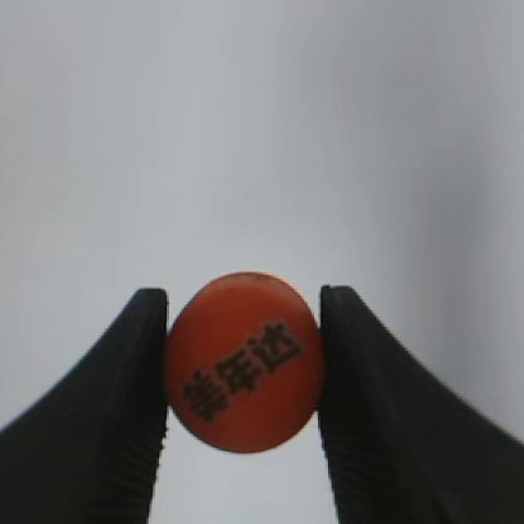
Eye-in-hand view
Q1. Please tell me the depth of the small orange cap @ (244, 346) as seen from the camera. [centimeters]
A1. 10.5

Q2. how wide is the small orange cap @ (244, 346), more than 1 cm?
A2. Yes

